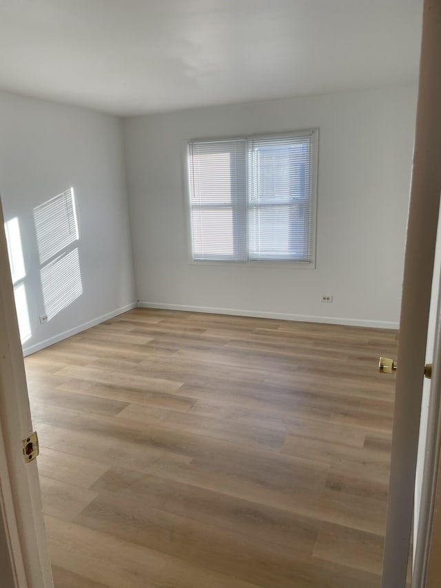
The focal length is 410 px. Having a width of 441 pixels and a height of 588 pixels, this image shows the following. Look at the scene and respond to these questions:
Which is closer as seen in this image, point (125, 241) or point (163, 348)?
point (163, 348)

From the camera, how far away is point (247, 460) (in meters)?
2.40

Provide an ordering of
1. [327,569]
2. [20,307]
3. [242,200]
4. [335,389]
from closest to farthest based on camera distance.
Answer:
1. [327,569]
2. [335,389]
3. [20,307]
4. [242,200]

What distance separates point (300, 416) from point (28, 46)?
3135 mm

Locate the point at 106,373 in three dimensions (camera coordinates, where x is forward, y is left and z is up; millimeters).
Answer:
(3699, 1039, -728)

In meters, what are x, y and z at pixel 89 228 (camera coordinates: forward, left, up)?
(4.97, 1.61, 0.80)

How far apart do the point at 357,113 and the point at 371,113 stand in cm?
14

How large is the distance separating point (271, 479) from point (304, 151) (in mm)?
3627

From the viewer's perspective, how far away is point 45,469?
237 cm

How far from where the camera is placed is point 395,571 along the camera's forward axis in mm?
1142

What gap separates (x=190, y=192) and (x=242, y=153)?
0.85 m

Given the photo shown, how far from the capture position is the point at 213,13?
2.30 metres

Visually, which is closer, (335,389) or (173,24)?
(173,24)

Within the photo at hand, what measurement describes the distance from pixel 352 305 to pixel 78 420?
10.8ft

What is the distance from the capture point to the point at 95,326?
5164 millimetres

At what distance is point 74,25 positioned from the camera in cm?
242

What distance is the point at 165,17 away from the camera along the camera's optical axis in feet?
7.72

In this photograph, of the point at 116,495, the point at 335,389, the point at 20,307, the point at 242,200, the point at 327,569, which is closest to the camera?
the point at 327,569

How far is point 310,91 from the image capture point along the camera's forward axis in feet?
14.0

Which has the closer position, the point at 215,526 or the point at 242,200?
the point at 215,526

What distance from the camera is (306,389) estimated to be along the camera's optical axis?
3.29 meters

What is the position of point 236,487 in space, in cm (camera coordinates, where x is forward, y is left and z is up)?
(217, -9, -104)

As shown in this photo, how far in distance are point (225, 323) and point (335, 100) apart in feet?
9.23
